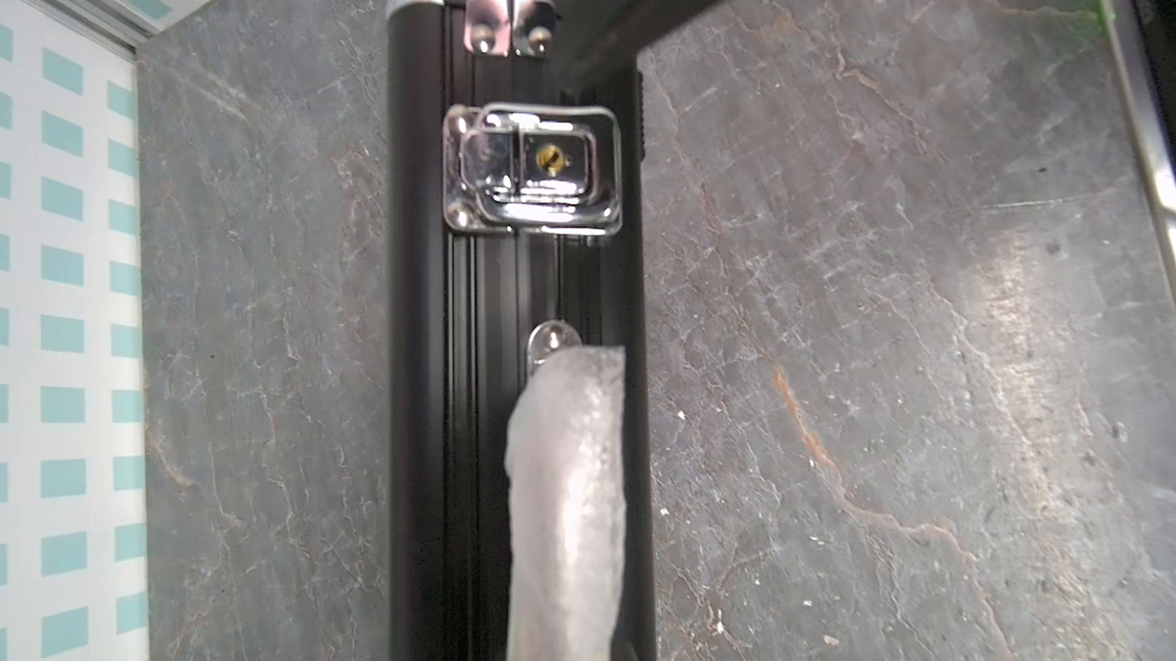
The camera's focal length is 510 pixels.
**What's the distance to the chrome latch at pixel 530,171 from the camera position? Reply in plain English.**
Seen from the camera, the chrome latch at pixel 530,171 lies at a depth of 117 millimeters.

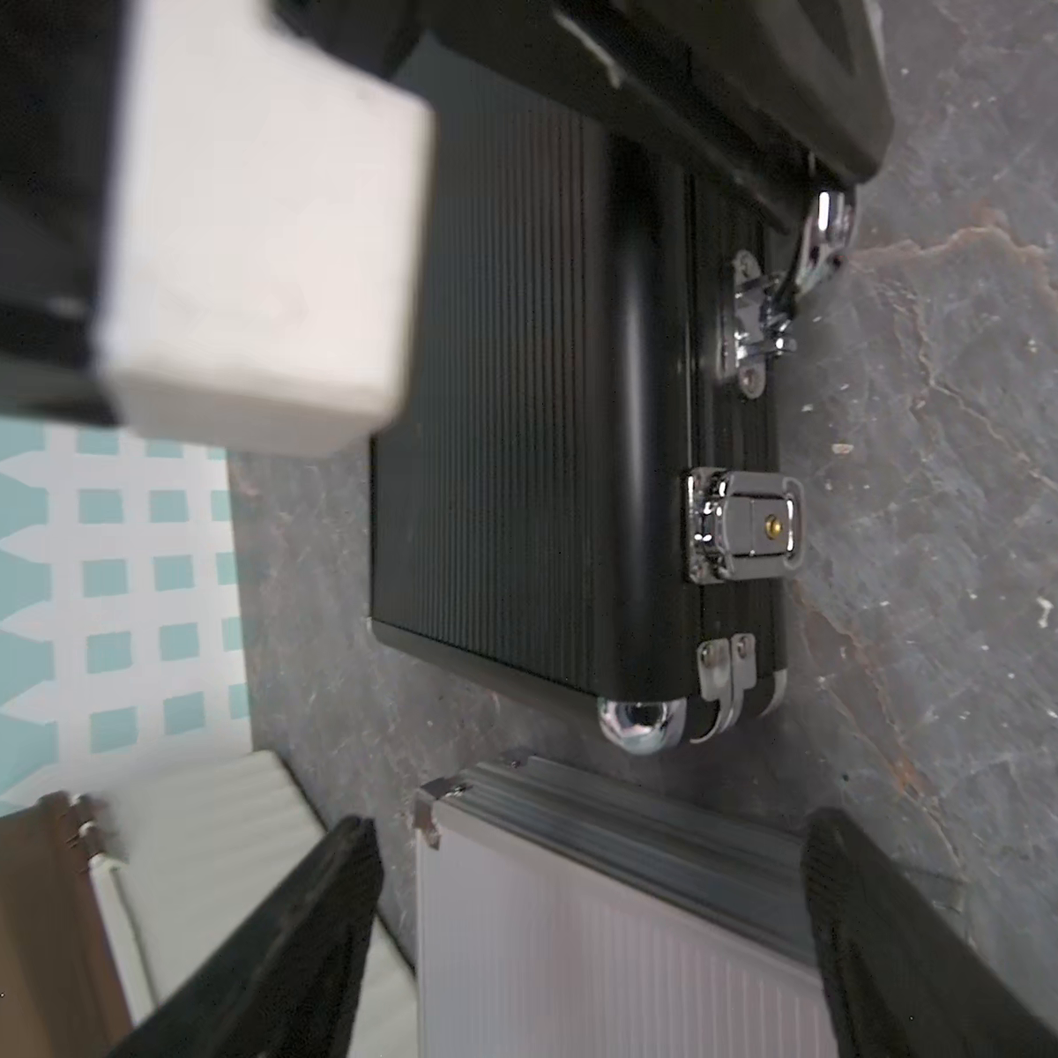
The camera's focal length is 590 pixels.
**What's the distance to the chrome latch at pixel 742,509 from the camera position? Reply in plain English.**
Seen from the camera, the chrome latch at pixel 742,509 lies at a depth of 150 millimeters.

